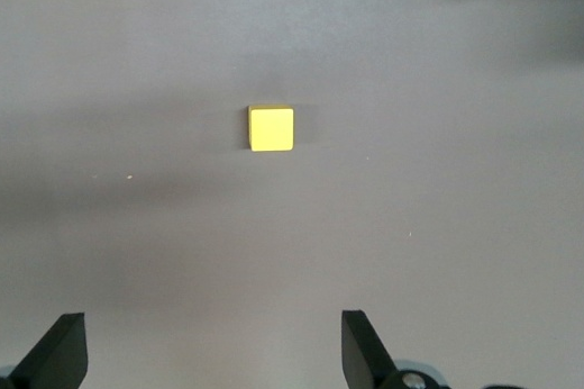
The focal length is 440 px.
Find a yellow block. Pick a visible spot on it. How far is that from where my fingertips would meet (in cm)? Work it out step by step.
Where the fingertips would meet: pixel (214, 319), depth ≈ 16.4 cm
Yellow block: pixel (268, 120), depth ≈ 51.5 cm
Ahead = object depth - fingertip depth = 51.5 - 16.4 = 35.1 cm
Right of the fingertips ≈ 4.1 cm
Down from the fingertips ≈ -10.8 cm
Straight-line distance = √(ahead² + right² + down²) = √(35.1² + 4.1² + (-10.8)²) = 37.0 cm
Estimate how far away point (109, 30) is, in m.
0.523
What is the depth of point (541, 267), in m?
0.628
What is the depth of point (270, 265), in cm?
61.0
